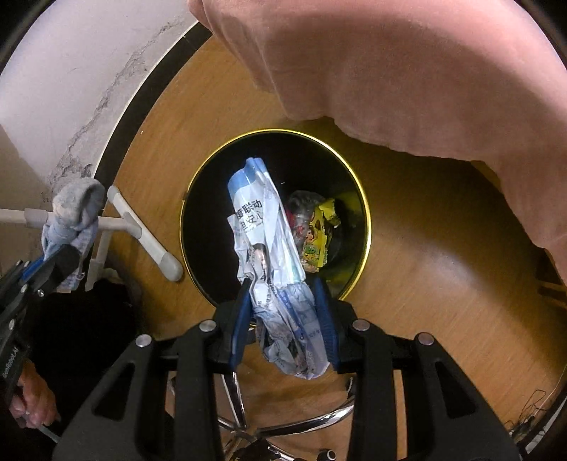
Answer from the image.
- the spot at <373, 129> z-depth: 20.5 centimeters
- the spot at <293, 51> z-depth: 15.4 centimeters
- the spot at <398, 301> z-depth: 41.0 centimeters
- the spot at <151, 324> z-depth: 58.2 centimeters
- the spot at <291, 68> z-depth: 18.5 centimeters
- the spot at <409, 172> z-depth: 40.8 centimeters
